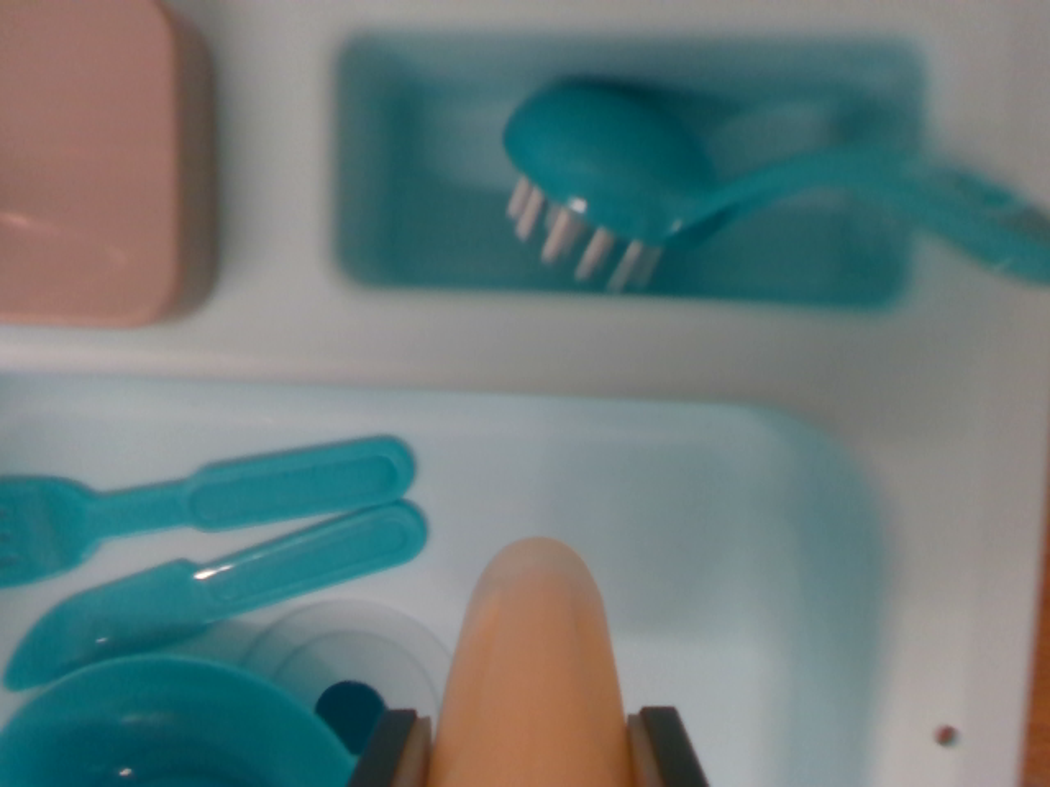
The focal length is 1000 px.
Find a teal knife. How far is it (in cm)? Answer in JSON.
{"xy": [230, 587], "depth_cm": 23.1}
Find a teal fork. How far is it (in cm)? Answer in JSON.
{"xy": [197, 492], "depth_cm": 22.8}
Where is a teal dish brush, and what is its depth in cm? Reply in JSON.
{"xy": [624, 164], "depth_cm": 16.7}
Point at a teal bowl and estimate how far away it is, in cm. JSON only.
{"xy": [156, 730], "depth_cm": 22.6}
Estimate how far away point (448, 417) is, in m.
0.224
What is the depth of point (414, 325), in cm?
16.2
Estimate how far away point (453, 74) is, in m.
0.176
